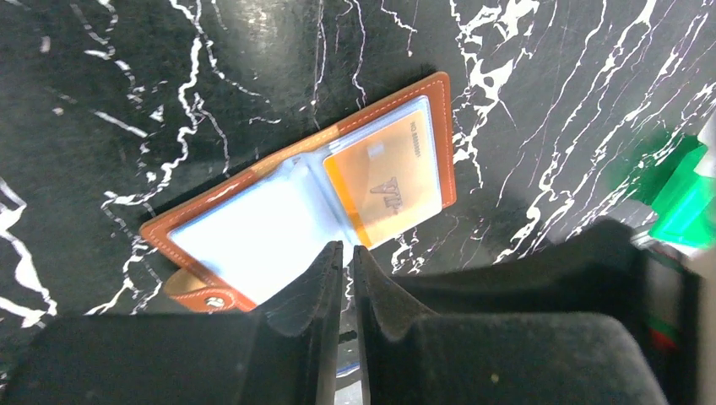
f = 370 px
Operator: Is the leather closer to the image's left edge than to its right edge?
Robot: yes
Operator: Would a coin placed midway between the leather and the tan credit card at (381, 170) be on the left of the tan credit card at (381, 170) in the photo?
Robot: yes
